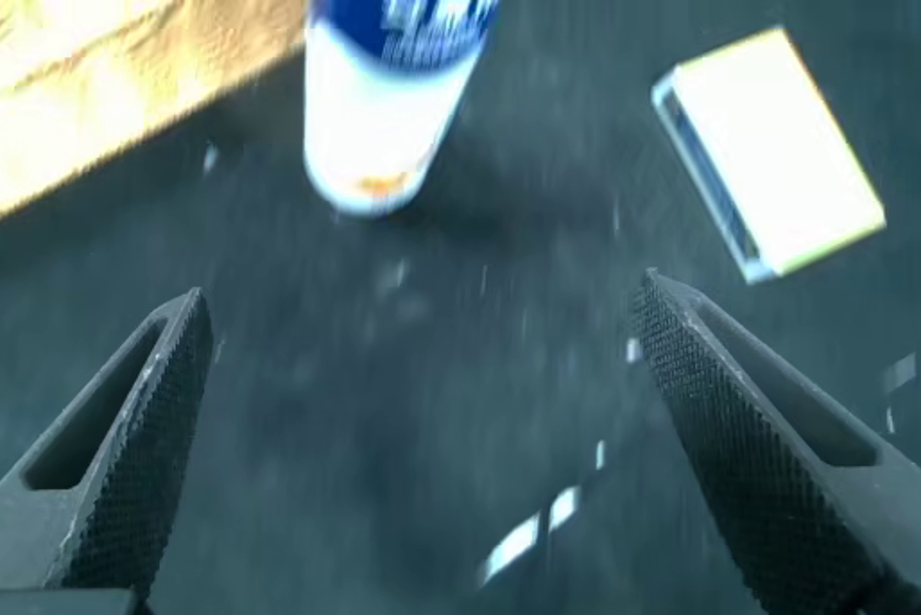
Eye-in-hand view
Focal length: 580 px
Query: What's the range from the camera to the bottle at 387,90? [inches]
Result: approximately 6.0 inches
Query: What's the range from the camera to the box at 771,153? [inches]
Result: approximately 9.9 inches
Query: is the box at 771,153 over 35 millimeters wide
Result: yes
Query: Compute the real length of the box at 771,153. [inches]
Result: approximately 4.1 inches
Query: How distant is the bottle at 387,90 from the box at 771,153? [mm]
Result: approximately 198 millimeters
